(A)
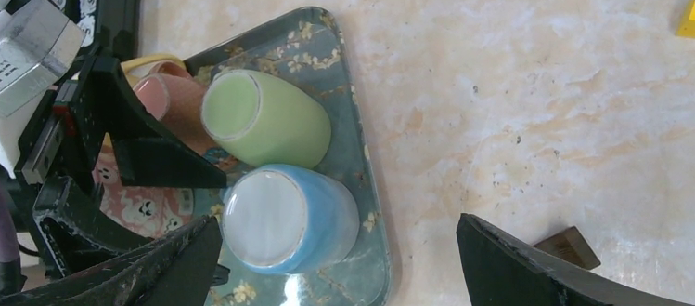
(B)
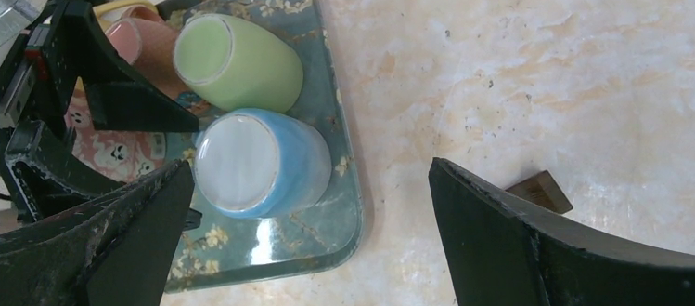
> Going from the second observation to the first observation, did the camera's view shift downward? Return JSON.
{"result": "no"}
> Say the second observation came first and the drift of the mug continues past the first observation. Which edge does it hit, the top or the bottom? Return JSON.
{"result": "the bottom"}
